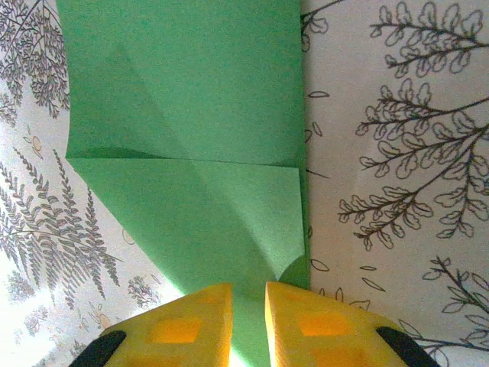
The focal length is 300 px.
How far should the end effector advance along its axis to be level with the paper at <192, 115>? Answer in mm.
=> 21 mm.
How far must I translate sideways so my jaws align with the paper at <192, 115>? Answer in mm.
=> Left: 18 mm.
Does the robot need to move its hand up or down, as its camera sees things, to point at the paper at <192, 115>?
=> Up.
